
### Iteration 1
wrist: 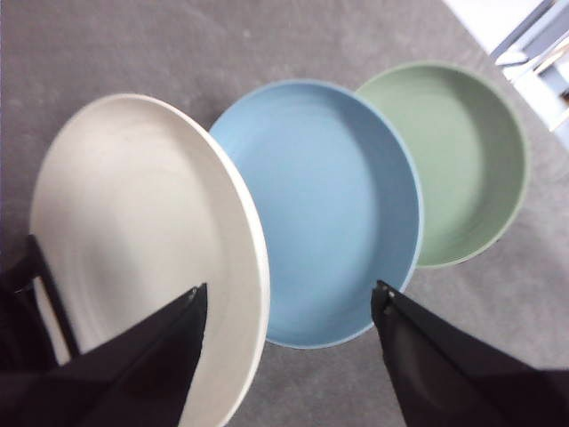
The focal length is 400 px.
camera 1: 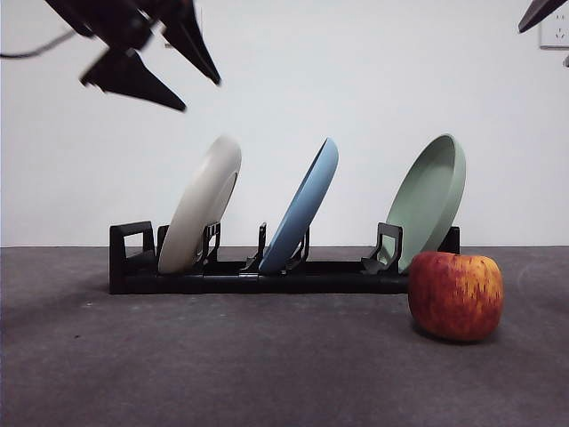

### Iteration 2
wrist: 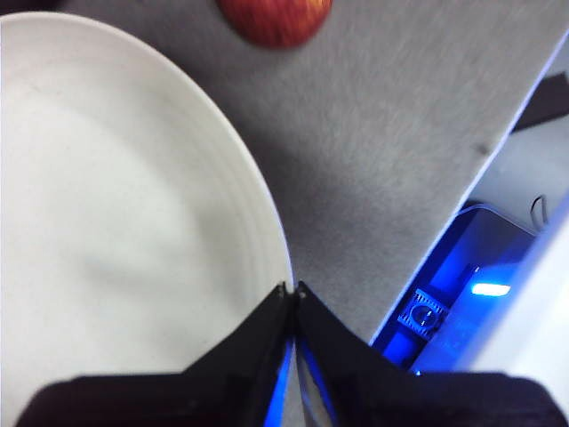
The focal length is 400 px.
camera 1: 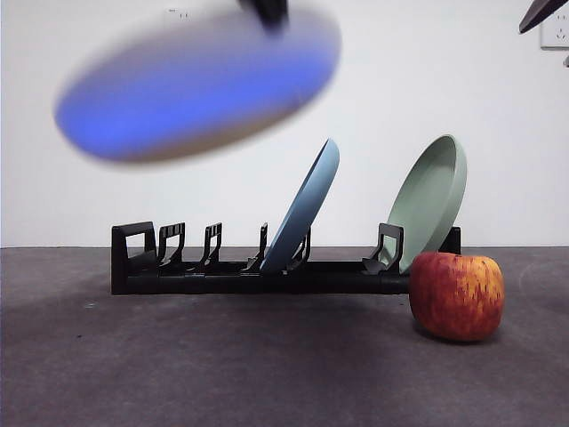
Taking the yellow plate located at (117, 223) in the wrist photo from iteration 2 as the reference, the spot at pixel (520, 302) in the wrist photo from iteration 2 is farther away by 0.077m.
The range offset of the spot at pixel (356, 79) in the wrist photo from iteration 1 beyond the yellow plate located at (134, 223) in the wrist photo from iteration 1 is 0.348m.
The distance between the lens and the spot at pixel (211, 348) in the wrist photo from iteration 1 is 0.220m.
